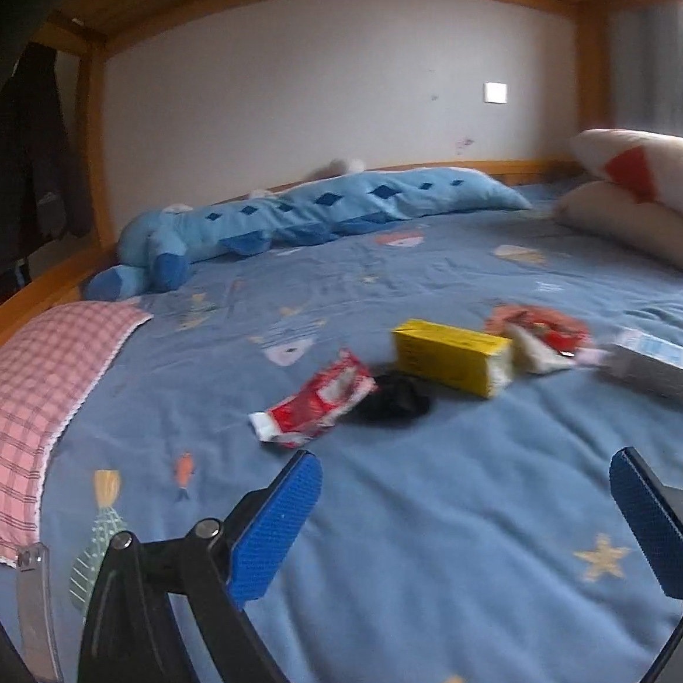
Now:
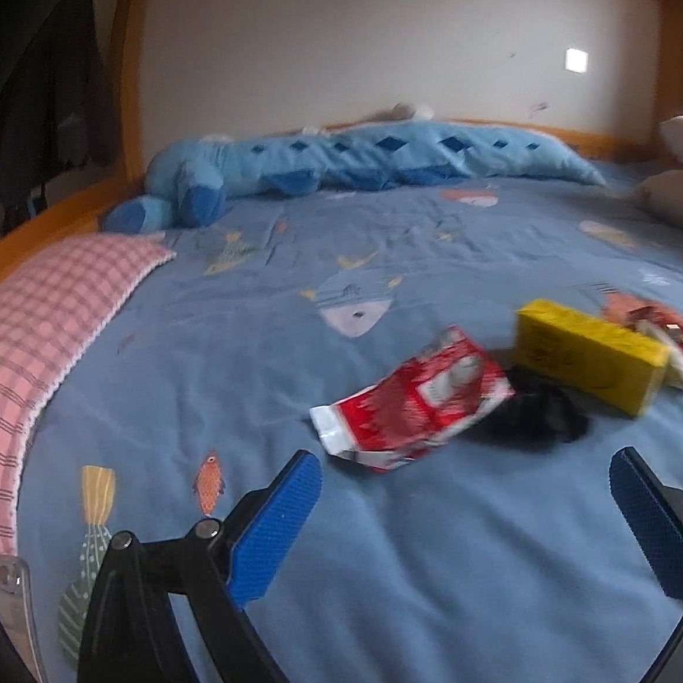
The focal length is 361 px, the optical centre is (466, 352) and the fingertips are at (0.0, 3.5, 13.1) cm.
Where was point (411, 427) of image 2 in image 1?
[312, 418]
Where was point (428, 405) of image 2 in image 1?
[324, 402]
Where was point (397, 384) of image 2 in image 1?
[306, 391]
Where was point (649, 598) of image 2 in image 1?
[474, 527]
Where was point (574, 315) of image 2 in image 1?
[436, 327]
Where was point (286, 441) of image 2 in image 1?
[236, 438]
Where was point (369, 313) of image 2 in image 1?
[299, 348]
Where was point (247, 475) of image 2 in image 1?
[210, 462]
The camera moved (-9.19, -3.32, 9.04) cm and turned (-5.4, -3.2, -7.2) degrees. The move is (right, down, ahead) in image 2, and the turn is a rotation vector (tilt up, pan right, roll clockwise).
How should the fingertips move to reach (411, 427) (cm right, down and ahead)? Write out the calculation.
In image 1: (312, 418)
Lens distortion: too large to triangulate
Depth by eye ~ 22.1 cm
Right of the camera ~ -3.5 cm
Down from the camera ~ 4.7 cm
From the fingertips = (right, down, depth) - fingertips = (-3.5, 4.7, 22.1) - (0.0, 3.5, 13.1) = (-3.5, 1.2, 9.0) cm
Between the fingers? no
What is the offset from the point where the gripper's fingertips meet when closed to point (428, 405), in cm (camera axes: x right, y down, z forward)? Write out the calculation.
In image 1: (324, 402)
Lens distortion: too large to triangulate
Depth by eye ~ 23.1 cm
Right of the camera = (x - centre x) * depth / focal length = (428 - 466) * 23.1 / 361 = -2.4 cm
Down from the camera = (y - centre y) * depth / focal length = (405 - 352) * 23.1 / 361 = 3.4 cm
From the fingertips = (right, down, depth) - fingertips = (-2.4, 3.4, 23.1) - (0.0, 3.5, 13.1) = (-2.4, -0.1, 10.0) cm
Between the fingers? no
